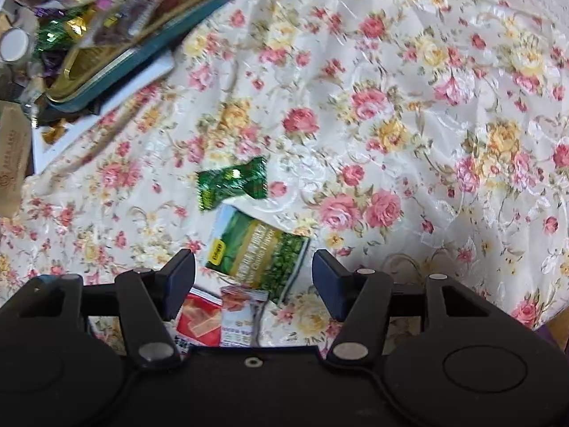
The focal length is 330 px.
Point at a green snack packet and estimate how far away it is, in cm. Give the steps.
Pixel: (241, 179)
Opposite edges: (198, 190), (266, 176)
Apparent span = sqrt((266 - 198)^2 + (190 - 176)^2) = 69 px
True span ≈ 5.7 cm
Depth = focal length * true span / apparent span = 330 * 5.7 / 69 = 27.3 cm
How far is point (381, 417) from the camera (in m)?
0.039
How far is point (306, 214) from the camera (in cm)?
24.0
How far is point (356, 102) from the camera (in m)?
0.246
